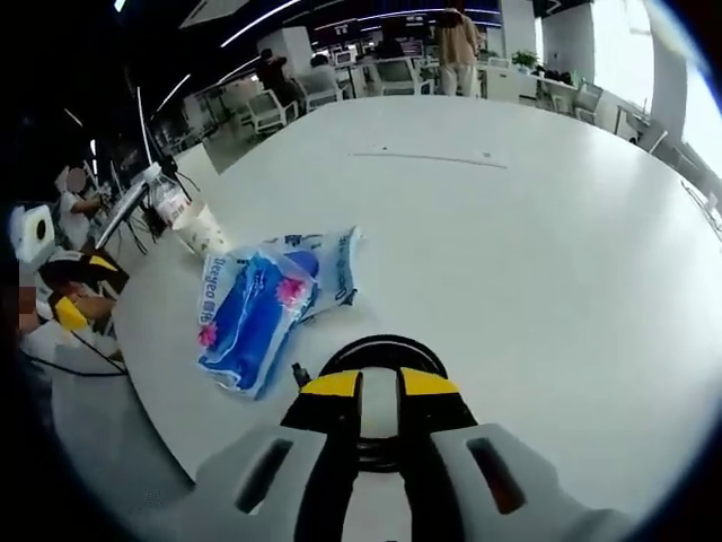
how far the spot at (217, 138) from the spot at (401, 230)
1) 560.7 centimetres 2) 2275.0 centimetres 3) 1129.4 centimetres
1
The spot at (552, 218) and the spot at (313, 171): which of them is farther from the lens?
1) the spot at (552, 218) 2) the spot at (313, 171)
2
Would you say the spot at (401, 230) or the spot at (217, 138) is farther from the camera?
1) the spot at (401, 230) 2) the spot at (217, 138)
2
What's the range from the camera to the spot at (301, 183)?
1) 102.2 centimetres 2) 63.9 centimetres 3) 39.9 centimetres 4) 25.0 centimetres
3
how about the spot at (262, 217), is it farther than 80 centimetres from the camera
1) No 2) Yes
1
